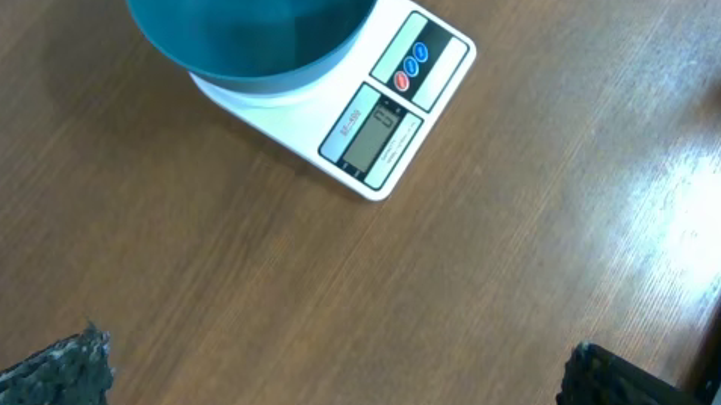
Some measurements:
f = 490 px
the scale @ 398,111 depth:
14.8 inches
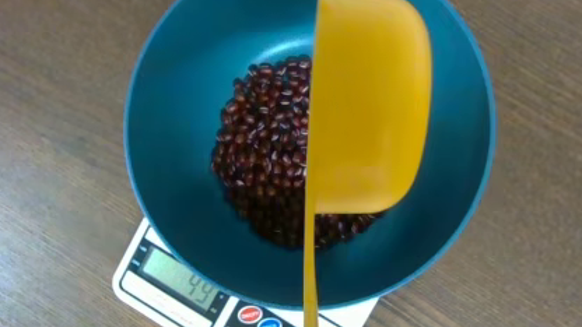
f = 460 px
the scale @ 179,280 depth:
11.5 inches
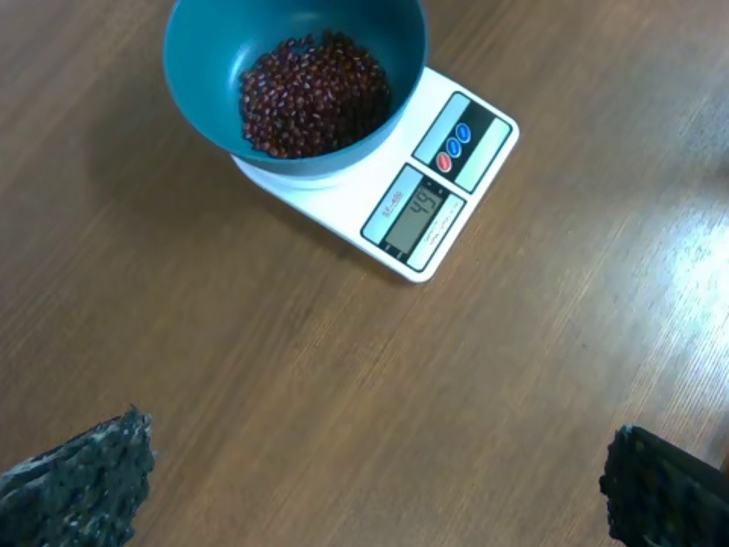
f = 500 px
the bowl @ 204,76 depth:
13.8 inches
